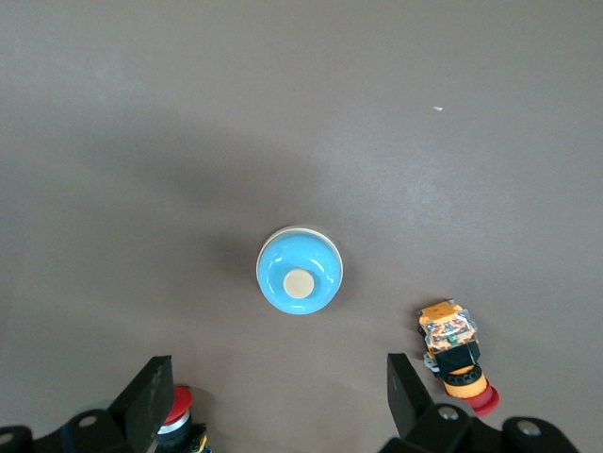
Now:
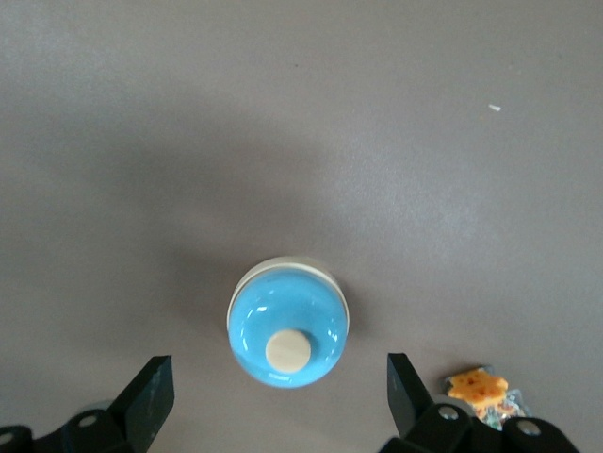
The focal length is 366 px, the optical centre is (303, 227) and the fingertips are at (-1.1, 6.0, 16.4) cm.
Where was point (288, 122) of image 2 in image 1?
[291, 130]
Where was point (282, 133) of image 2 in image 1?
[286, 138]
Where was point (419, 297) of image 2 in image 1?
[394, 249]
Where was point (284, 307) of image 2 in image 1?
[295, 255]
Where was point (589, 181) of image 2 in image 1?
[513, 157]
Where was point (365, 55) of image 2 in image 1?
[341, 77]
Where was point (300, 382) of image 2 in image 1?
[308, 309]
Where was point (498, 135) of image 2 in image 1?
[442, 128]
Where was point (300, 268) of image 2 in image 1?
[305, 231]
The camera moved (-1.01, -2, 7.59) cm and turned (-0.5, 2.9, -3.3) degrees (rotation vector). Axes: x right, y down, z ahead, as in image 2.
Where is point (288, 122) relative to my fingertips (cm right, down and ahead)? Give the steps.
Same point in image 1: (291, 130)
Lens distortion: small
Corrected for the turn = (291, 130) rotated by (0.5, -2.9, 3.3) degrees = (278, 125)
Disparity in x = 278 − 288 = -10 px
Pixels from centre = 278 − 303 = -25 px
Depth = (focal length × move right − pixels from centre × move ahead) ÷ disparity = (366 × (-1.01) − (-25) × 7.59) ÷ (-10) = (-369.66 − (-189.75)) ÷ (-10) = -179.91 ÷ (-10) = 18.0 cm
Right of the camera = (x − centre x) × depth ÷ focal length = (288 − 303) × 18.0 ÷ 366 = -0.7 cm
Down from the camera = (y − centre y) × depth ÷ focal length = (122 − 227) × 18.0 ÷ 366 = -5.2 cm
Offset = (right, down, depth) − fingertips = (-0.7, -5.2, 18.0) − (-1.1, 6.0, 16.4) = (0.4, -11.2, 1.6) cm
Between the fingers? no
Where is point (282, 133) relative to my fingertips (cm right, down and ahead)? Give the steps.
Same point in image 1: (286, 138)
Lens distortion: small
Corrected for the turn = (286, 138) rotated by (0.5, -2.9, 3.3) degrees = (273, 133)
Disparity in x = 273 − 282 = -9 px, too small to triangulate
Estimated depth ≈ 18.4 cm
Right of the camera = (x − centre x) × depth ÷ focal length = (282 − 303) × 18.4 ÷ 366 = -1.1 cm
Down from the camera = (y − centre y) × depth ÷ focal length = (133 − 227) × 18.4 ÷ 366 = -4.7 cm
Offset = (right, down, depth) − fingertips = (-1.1, -4.7, 18.4) − (-1.1, 6.0, 16.4) = (0.0, -10.7, 2.0) cm
Between the fingers? no
